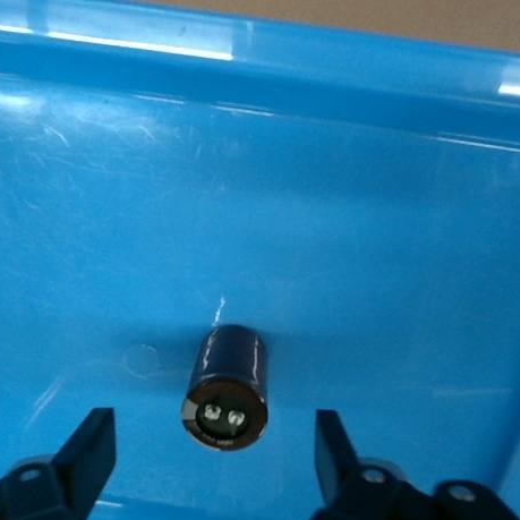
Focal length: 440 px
Do you know how wide the capacitor is?
Approximately 2.8 cm
The capacitor — depth?
Approximately 15.0 cm
how long is the capacitor
Approximately 5.0 cm
